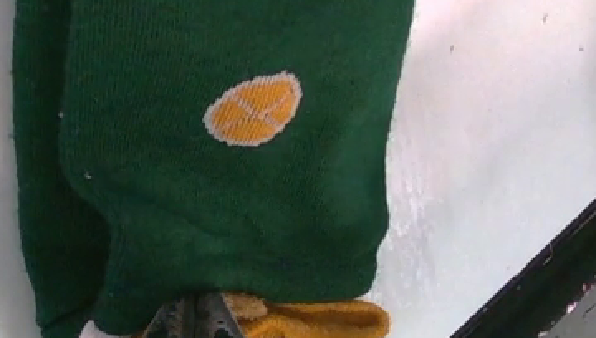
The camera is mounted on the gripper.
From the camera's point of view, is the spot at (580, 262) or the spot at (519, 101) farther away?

I think the spot at (580, 262).

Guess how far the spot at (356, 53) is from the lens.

5.6 in.

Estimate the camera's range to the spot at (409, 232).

Somewhere near 8.2 in.

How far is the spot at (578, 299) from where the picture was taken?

It's about 11.8 in away.

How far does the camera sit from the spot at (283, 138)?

About 5.4 in from the camera.

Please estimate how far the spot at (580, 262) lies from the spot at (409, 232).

Close to 5.2 in.

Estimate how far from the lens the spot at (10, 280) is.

Its depth is about 4.9 in.

